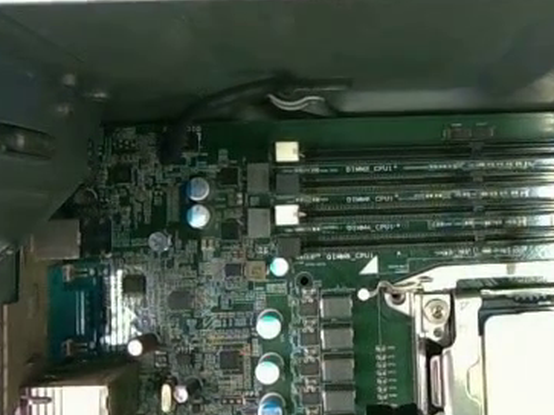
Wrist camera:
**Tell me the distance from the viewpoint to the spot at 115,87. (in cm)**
around 16.1 centimetres

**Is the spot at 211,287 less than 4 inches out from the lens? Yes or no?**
no

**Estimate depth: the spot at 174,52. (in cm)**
around 13.2 centimetres

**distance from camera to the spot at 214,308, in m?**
around 0.215 metres

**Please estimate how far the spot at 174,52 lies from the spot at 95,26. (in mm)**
around 22 millimetres

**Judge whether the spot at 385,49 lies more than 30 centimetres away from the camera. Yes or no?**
no

